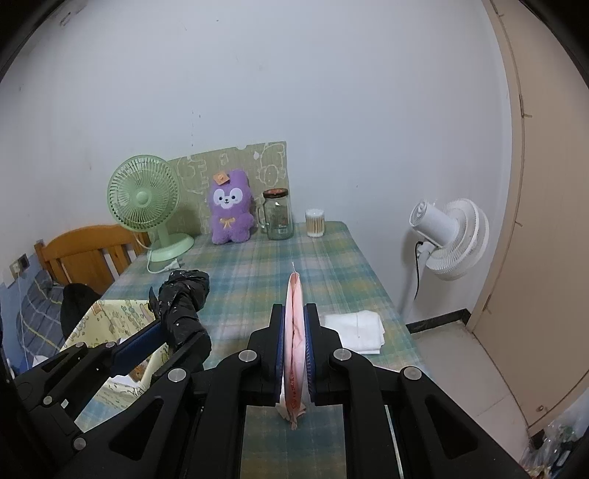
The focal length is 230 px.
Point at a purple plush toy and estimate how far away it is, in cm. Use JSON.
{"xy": [230, 200], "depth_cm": 64.7}
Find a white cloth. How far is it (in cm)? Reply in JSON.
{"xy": [360, 330], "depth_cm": 31.3}
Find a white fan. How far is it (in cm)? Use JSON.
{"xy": [455, 231], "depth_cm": 59.2}
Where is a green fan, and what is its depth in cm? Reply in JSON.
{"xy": [144, 186], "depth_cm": 48.9}
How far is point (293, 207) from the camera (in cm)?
75.8
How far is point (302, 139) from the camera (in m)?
0.651
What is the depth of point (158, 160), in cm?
48.6
